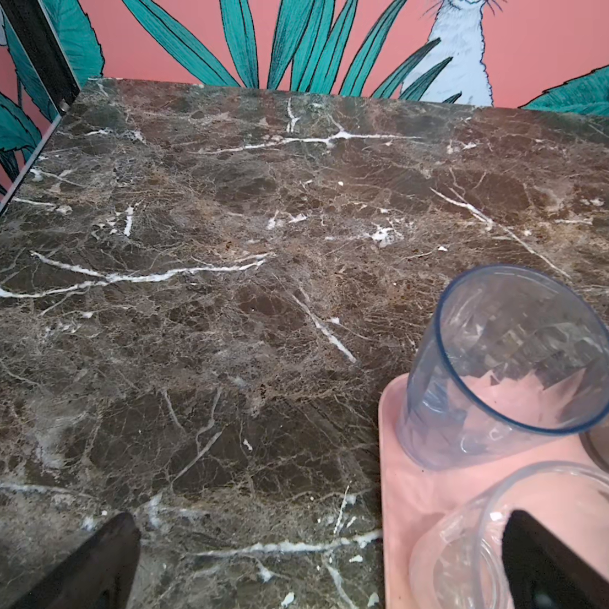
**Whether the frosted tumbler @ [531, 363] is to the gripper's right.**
Yes

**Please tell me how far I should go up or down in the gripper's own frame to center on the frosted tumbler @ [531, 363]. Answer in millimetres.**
down by 27

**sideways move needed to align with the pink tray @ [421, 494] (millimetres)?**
right by 78

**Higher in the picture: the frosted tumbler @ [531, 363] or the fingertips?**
The frosted tumbler @ [531, 363]

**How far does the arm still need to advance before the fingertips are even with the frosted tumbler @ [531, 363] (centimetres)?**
11.4

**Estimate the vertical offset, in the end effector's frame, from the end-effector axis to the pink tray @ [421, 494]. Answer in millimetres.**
down by 138

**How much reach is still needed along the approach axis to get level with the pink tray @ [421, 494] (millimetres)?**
124

